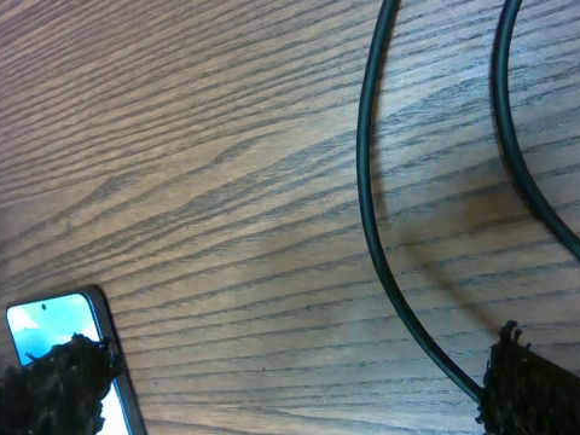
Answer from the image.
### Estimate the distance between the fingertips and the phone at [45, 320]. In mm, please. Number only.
186

